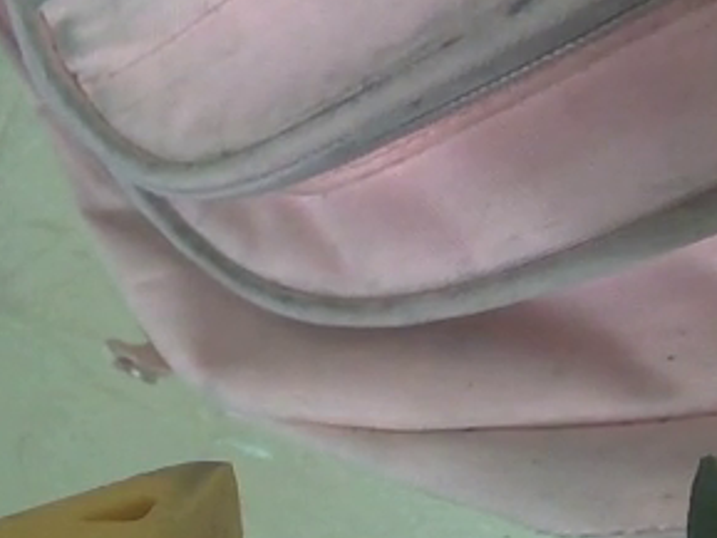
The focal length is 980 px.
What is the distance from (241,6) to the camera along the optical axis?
14.4 centimetres

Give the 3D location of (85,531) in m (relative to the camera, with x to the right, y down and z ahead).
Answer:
(-0.021, 0.020, 0.081)

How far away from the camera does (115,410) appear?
0.302m

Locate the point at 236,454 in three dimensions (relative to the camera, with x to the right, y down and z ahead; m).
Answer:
(-0.032, 0.050, 0.277)

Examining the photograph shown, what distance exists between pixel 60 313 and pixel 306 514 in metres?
0.102

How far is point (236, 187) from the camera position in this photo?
0.506 ft

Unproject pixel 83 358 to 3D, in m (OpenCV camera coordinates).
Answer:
(-0.082, 0.026, 0.308)

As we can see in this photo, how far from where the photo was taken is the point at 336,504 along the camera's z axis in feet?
0.853

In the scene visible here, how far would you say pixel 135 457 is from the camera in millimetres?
300

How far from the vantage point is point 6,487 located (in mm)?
336

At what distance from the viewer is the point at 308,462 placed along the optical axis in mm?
263

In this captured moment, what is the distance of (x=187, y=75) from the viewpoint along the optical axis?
0.156m

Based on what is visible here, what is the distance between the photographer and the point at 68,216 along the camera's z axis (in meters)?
0.303
